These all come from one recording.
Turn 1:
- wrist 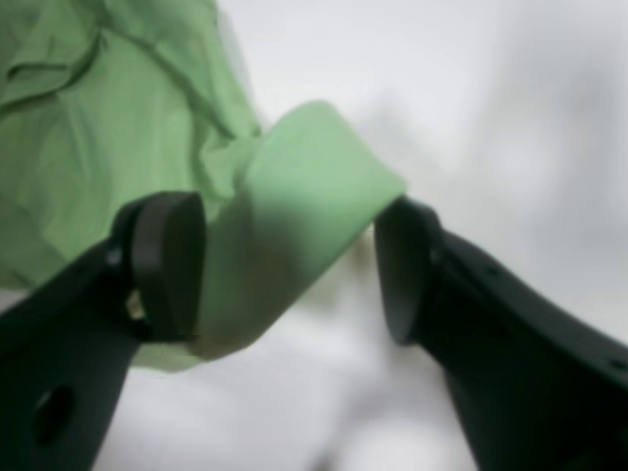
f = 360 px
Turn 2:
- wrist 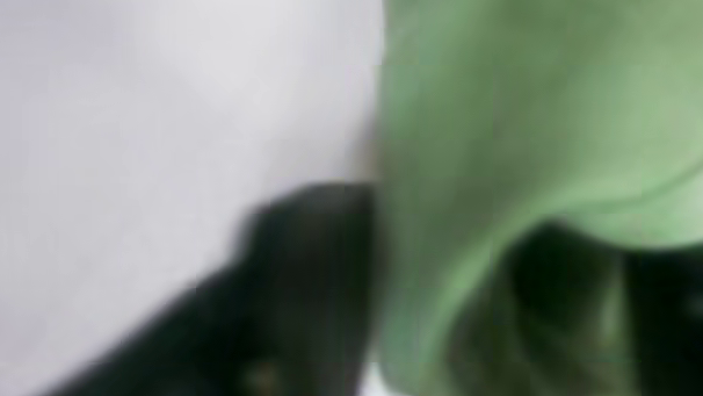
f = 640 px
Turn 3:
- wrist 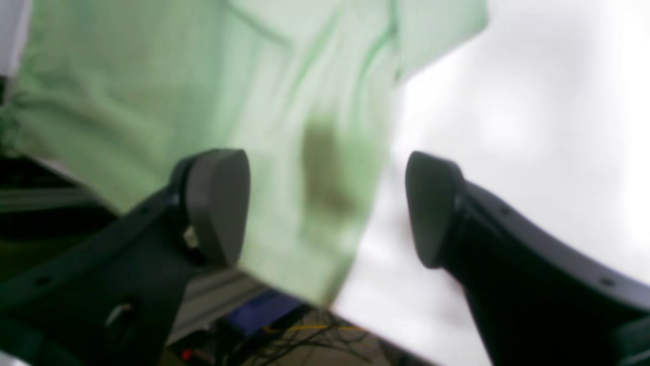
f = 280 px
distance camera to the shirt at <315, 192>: 17.4 cm.
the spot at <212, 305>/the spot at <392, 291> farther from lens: The spot at <212, 305>.
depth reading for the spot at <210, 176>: 7.6 cm.
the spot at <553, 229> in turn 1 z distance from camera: 16.5 cm.
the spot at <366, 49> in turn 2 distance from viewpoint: 20.6 cm.
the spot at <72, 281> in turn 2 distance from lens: 21.6 cm.
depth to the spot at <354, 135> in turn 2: 20.5 cm.
